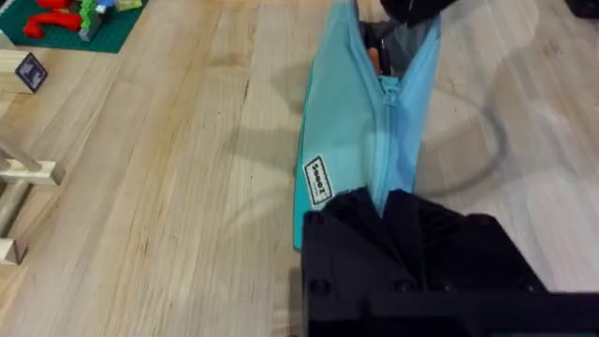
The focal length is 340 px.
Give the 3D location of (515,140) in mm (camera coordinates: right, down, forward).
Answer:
(201, -29, 313)

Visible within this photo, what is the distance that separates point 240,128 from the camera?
320 millimetres

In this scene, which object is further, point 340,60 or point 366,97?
point 340,60

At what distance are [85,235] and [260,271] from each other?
0.460 ft

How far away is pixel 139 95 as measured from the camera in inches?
13.41

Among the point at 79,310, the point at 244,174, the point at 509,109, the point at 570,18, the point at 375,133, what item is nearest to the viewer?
the point at 375,133

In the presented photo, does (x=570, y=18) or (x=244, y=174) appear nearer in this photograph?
(x=244, y=174)

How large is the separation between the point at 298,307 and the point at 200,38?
1.008 ft

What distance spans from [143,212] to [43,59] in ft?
0.770

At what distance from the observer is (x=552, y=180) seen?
29.2 cm

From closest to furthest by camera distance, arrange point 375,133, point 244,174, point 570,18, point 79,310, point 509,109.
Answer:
point 375,133 → point 79,310 → point 244,174 → point 509,109 → point 570,18

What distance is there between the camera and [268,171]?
0.295 meters

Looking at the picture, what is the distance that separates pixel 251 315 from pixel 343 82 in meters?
0.174

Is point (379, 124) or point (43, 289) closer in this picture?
point (379, 124)

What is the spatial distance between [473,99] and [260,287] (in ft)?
0.891

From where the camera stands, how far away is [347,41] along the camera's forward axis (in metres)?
0.243

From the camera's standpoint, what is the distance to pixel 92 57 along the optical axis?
37.0cm

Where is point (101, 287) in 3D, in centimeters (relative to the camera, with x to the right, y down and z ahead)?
(-14.0, 8.3, 24.4)

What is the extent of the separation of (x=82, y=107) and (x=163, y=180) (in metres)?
0.126

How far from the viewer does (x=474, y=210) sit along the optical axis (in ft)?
0.907

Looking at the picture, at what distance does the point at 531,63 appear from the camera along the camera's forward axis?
368 mm

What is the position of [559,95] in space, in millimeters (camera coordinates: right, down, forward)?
(265, -78, 344)

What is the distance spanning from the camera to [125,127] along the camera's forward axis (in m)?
0.319
